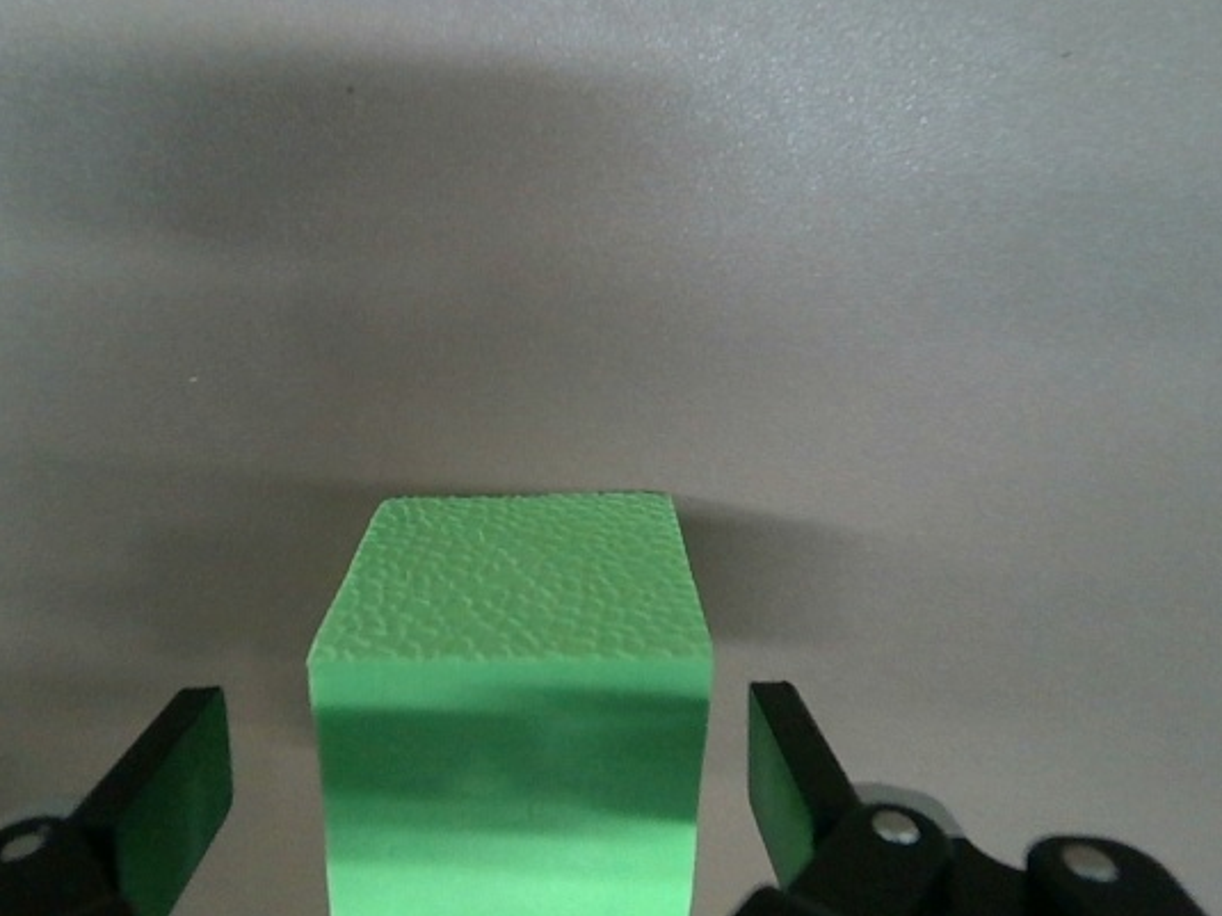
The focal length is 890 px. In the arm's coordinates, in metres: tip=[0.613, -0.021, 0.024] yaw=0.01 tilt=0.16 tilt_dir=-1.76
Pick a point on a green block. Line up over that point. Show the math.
Green block: pixel (505, 720)
Where the gripper would land: (491, 695)
Gap right in the picture ≈ 0.005 m
Gap up in the picture ≈ 0.017 m (measured parallel to the ground, though from here the point appears below the landing spot)
Picture right, in the arm's axes = (cos(yaw), sin(yaw)) = (cos(0.01), sin(0.01)) = (1.000, 0.010)
Picture up, in the arm's axes = (-sin(yaw), cos(yaw)) = (-0.010, 1.000)
Move = gap right × picture right + gap up × picture up = 0.005 × (1.000, 0.010) + 0.017 × (-0.010, 1.000) = (0.005, 0.017) m
Goal = tip + move = (0.613, -0.021) + (0.005, 0.017) = (0.618, -0.004) m
Distance to move = √(0.005² + 0.017²) = 0.018 m
Already lined up (within 0.02 m)? 0.018 < 0.02, so yes
